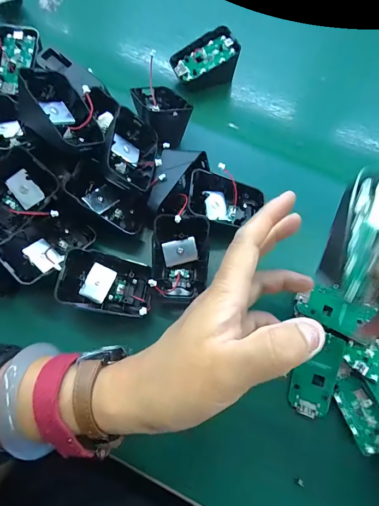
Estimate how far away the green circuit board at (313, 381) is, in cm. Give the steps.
Edge pixels: (328, 332), (306, 417)
True span: about 6.7 cm
Apparent span = sqrt((328 - 306)^2 + (417 - 332)^2) = 88 px
Focal length: about 320 px
Depth = focal length * true span / apparent span = 320 * 6.7 / 88 = 24.4 cm
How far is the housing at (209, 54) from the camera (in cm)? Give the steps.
Edge pixels: (180, 82), (239, 44)
True span: about 7.6 cm
Apparent span = sqrt((239 - 180)^2 + (82 - 44)^2) = 70 px
Depth = focal length * true span / apparent span = 320 * 7.6 / 70 = 34.7 cm
